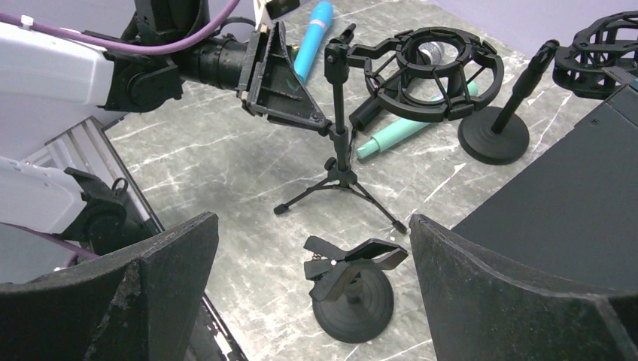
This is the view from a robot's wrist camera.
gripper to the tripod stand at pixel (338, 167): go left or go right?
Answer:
right
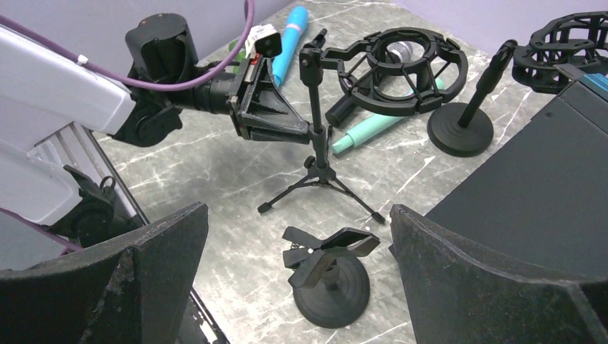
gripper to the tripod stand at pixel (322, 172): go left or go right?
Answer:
right
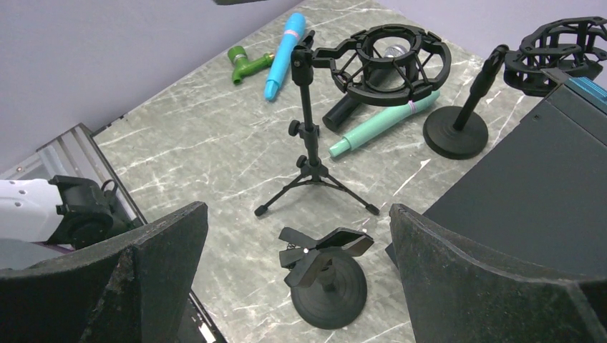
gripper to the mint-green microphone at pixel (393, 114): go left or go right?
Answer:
right
